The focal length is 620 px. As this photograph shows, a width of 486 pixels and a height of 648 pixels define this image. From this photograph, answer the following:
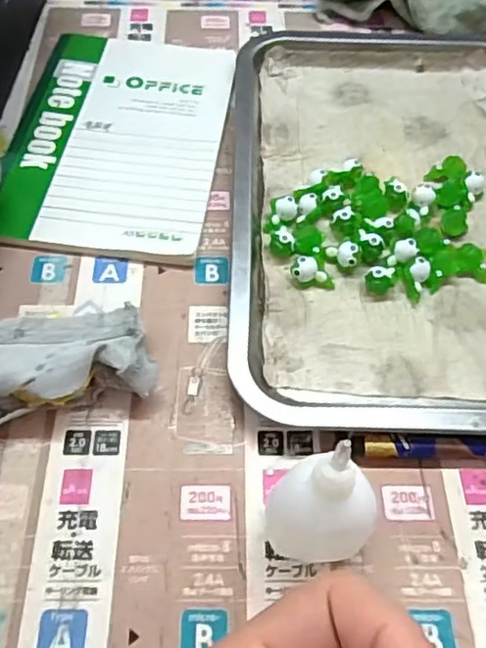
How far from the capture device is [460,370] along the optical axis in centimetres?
33.1

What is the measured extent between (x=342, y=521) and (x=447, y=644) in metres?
0.085

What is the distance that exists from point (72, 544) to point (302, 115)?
0.318 meters

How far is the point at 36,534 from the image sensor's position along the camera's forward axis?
0.283m

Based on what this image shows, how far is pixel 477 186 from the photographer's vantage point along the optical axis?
0.394 metres

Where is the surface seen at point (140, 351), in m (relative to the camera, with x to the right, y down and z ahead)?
(-0.050, 0.014, 0.301)

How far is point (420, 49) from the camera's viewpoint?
460 millimetres

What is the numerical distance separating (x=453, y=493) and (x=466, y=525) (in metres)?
0.015

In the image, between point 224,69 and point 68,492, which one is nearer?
point 68,492

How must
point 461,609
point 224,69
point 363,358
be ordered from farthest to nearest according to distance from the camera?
point 224,69, point 363,358, point 461,609

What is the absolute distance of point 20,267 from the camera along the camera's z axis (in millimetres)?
361

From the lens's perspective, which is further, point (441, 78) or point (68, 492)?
point (441, 78)

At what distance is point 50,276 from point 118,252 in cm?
4.2

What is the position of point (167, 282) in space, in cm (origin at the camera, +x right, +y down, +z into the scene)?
(-4.4, -2.4, 35.8)

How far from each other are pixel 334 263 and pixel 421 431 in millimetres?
114

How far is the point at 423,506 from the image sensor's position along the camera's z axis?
11.61 inches

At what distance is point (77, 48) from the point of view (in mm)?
460

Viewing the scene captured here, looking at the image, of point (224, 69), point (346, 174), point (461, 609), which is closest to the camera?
point (461, 609)

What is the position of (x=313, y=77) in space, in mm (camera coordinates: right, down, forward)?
(53, -187, 460)

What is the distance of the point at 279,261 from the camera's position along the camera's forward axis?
0.364m

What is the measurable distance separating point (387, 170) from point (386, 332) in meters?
0.127

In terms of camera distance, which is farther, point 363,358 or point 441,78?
point 441,78

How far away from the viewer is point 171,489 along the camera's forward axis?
0.970ft
